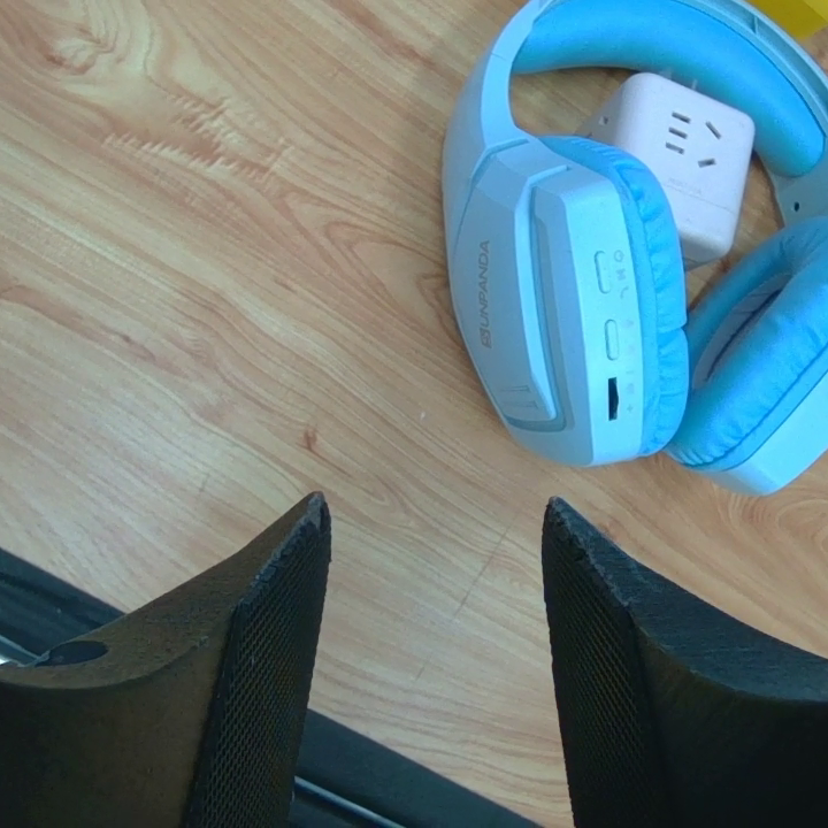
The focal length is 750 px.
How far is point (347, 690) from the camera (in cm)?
29.0
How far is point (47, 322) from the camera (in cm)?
26.9
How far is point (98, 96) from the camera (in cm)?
27.8
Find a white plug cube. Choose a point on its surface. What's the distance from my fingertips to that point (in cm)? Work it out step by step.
Where the fingertips would meet: pixel (434, 516), depth ≈ 14.9 cm
White plug cube: pixel (676, 147), depth ≈ 27.8 cm
Forward = object depth - fingertip depth = 27.8 - 14.9 = 12.9 cm
Right of the fingertips ≈ 9.0 cm
Down from the fingertips ≈ -12.1 cm
Distance = sqrt(forward^2 + right^2 + down^2) = sqrt(12.9^2 + 9.0^2 + (-12.1)^2) = 19.8 cm
